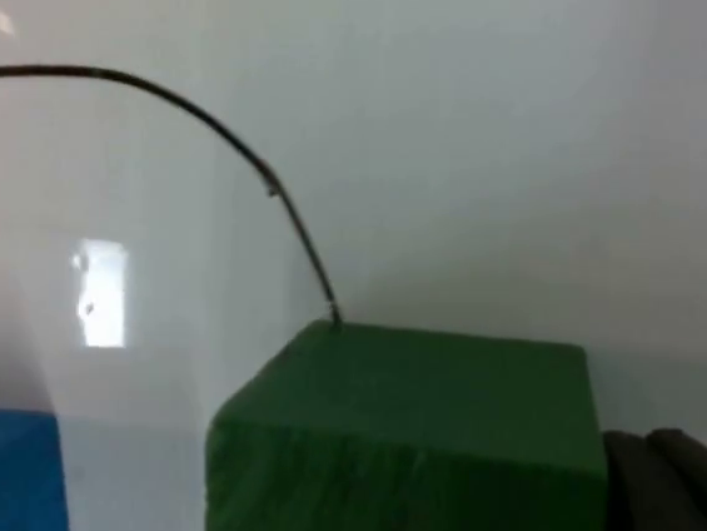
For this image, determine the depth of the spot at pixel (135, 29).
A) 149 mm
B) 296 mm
A
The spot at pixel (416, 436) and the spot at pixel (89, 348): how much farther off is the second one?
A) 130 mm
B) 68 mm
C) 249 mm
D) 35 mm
B
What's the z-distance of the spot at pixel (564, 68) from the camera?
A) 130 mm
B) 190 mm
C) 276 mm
A
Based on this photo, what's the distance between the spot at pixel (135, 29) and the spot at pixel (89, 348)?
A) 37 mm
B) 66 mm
B
